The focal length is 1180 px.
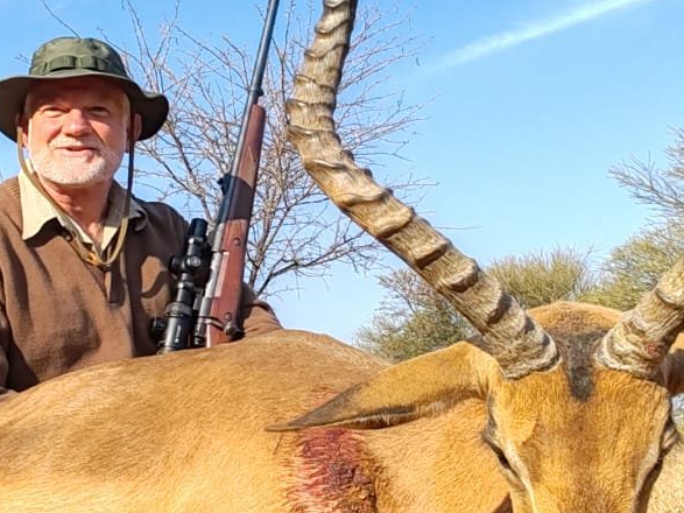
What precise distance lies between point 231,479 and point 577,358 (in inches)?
54.3

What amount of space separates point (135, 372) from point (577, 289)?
2269cm

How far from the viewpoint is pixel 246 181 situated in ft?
25.4

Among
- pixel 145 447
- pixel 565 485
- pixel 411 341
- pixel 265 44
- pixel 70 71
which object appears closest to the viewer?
pixel 565 485

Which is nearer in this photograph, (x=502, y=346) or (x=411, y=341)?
(x=502, y=346)

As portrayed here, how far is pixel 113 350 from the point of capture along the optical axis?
20.8 ft

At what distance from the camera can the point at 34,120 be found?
6665mm

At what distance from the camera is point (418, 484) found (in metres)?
4.20

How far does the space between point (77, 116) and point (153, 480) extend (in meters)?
2.68

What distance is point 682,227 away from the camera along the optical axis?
2167 centimetres

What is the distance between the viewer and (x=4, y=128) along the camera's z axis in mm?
7126

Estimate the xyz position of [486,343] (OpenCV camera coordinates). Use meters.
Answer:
(0.45, 0.27, 3.68)

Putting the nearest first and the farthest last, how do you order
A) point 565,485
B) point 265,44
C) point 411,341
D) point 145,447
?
point 565,485, point 145,447, point 265,44, point 411,341

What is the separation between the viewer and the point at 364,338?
28927 millimetres

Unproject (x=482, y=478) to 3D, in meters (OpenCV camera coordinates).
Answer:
(0.50, 0.78, 4.20)

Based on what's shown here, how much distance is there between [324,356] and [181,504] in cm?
98

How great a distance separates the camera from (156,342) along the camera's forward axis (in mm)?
6798

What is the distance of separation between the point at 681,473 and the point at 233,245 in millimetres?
6672

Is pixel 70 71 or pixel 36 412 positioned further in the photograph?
pixel 70 71

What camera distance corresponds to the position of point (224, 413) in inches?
182

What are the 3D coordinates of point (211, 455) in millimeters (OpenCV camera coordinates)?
(-492, 746, 4447)

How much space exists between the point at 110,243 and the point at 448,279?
3318 mm

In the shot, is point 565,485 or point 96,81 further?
point 96,81
